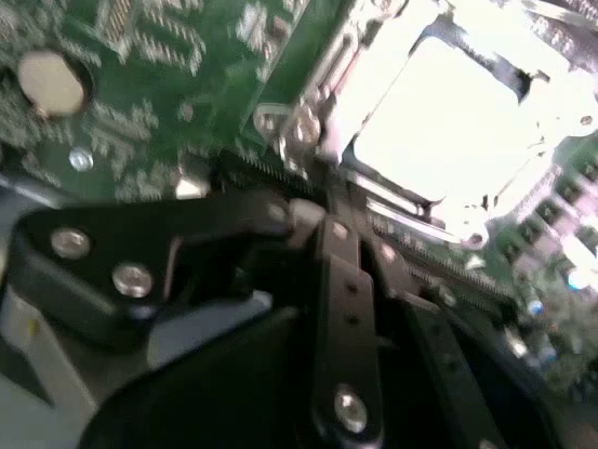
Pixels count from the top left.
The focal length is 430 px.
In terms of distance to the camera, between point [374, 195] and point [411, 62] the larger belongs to point [374, 195].
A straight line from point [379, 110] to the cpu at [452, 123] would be 2.5 cm long.
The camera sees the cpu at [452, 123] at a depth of 13.9 cm.
